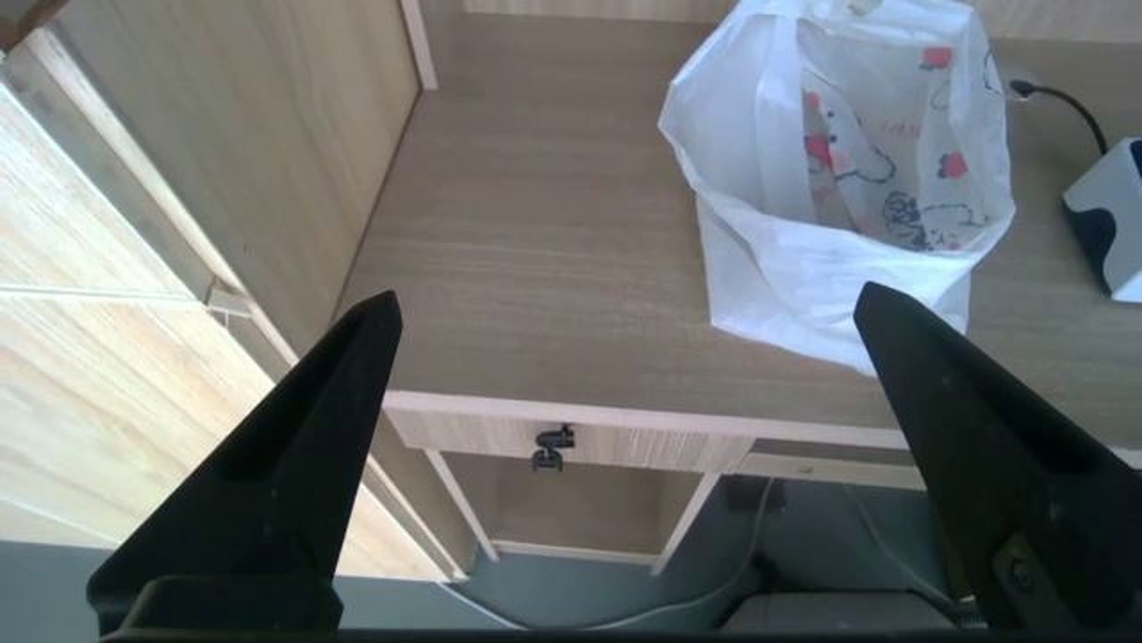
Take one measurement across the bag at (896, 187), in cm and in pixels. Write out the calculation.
Actual size: about 19.7 cm
Edges: (691, 187), (1009, 187)
Apparent size = 1009 - 691 = 318 px
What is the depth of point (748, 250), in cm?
39.5
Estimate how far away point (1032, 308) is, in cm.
43.0
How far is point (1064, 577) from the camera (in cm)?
7.5
